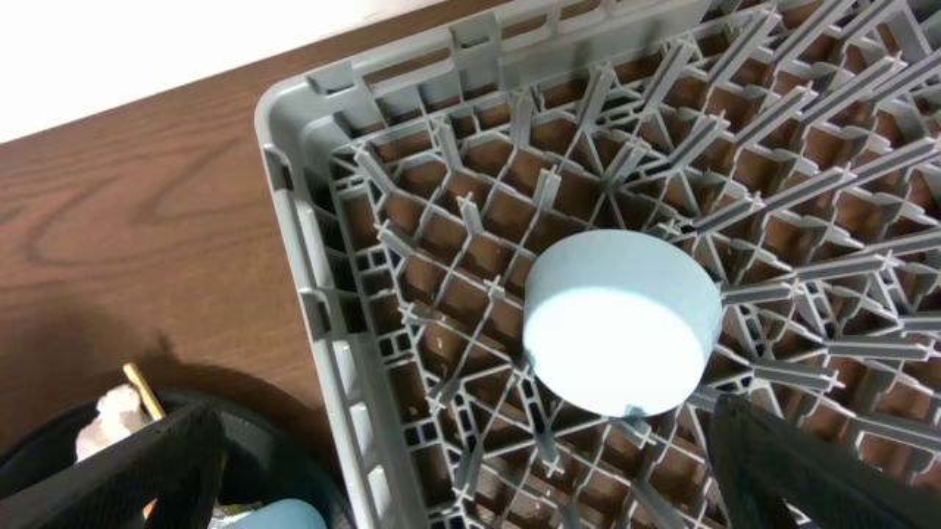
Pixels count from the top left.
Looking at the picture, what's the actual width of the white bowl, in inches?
4.1

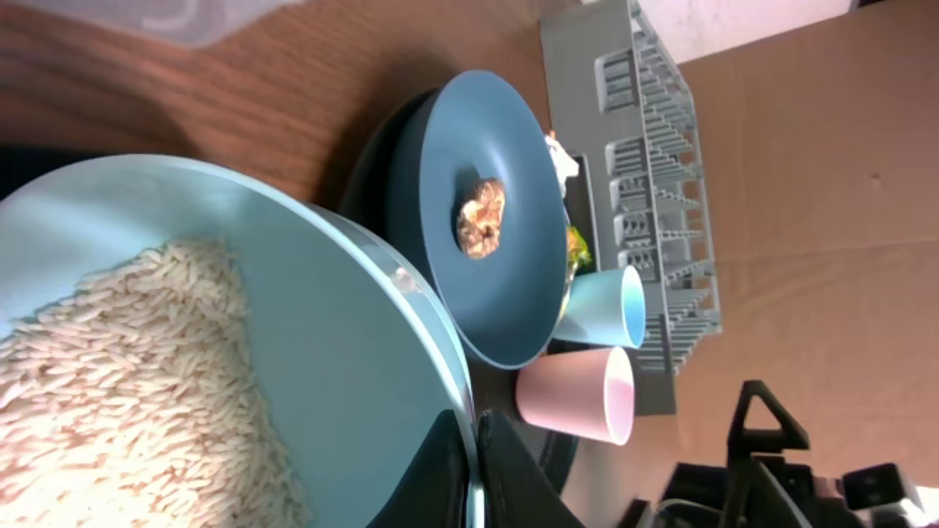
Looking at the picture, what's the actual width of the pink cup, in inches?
2.5

